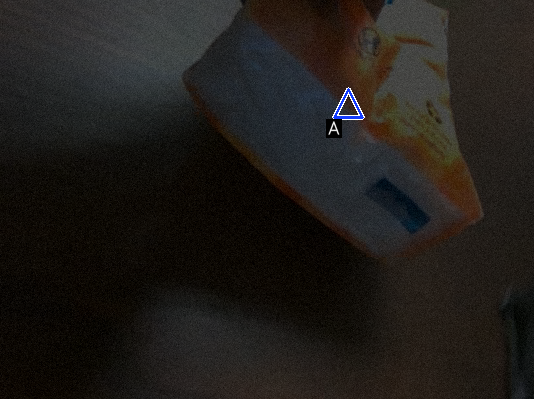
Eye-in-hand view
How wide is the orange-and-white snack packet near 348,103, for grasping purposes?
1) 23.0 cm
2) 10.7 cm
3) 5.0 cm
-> 3
